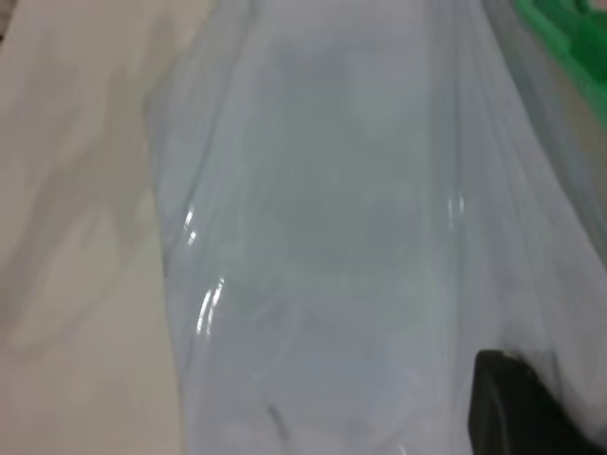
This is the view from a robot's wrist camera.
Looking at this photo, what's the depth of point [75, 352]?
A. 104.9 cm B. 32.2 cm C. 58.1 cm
B

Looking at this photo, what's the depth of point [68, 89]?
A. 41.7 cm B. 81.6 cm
A

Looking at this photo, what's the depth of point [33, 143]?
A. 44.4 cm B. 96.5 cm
A

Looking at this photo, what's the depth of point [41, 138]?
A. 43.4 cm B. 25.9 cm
A

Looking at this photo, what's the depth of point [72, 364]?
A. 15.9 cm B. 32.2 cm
B

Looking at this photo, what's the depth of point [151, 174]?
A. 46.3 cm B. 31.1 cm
B

